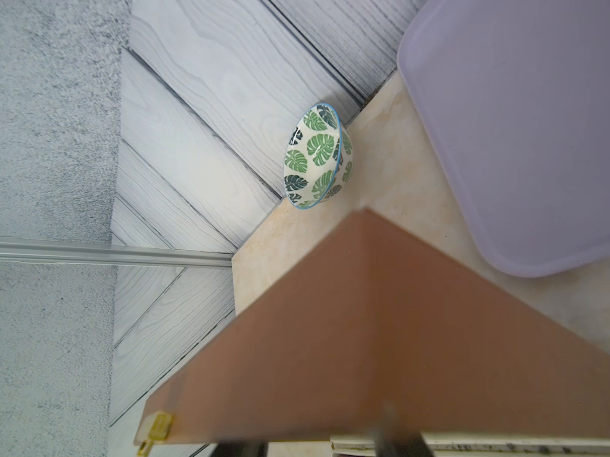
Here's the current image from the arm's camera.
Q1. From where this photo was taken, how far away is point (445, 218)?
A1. 237 mm.

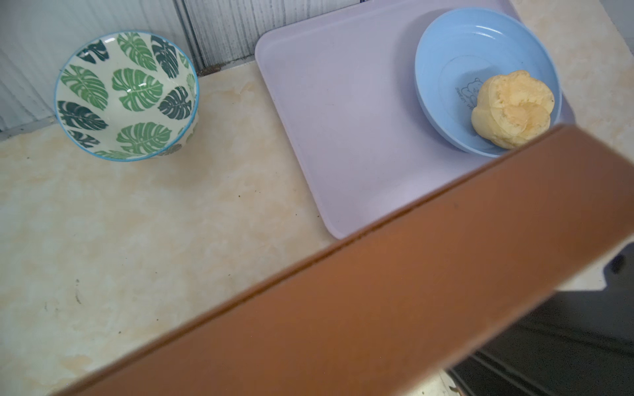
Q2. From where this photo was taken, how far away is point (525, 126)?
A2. 258 mm.

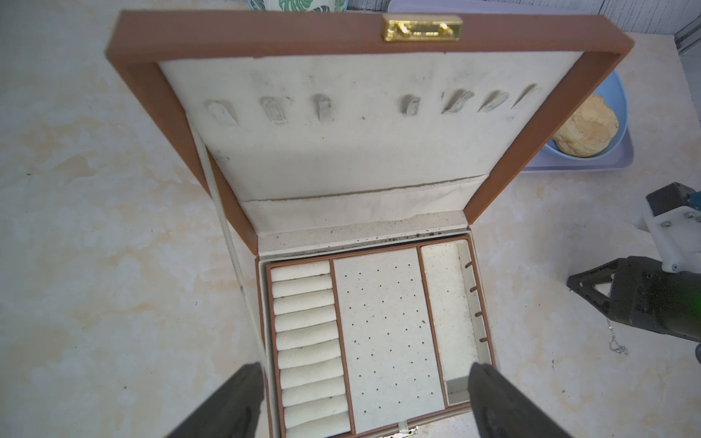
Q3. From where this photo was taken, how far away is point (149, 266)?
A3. 269 mm.

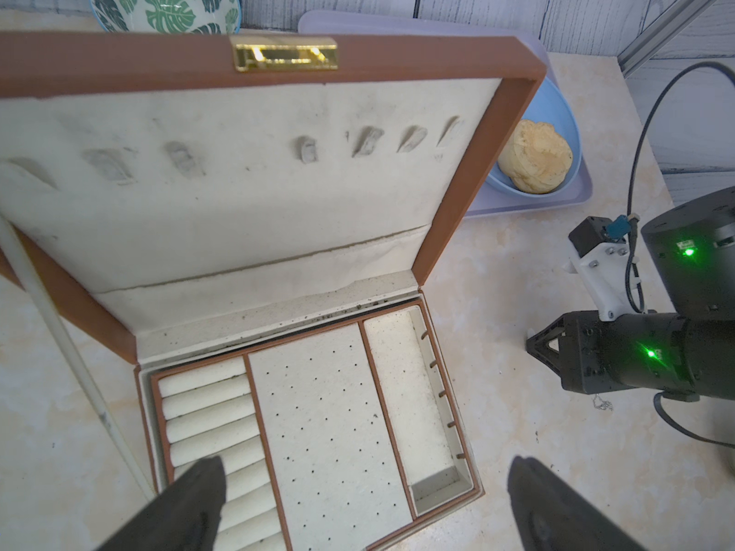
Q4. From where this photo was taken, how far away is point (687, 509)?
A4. 379 mm.

